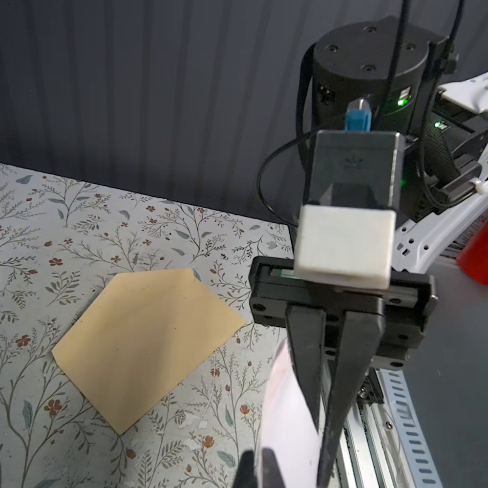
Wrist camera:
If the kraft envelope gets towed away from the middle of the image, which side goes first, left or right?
left
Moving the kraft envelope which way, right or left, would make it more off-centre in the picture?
left
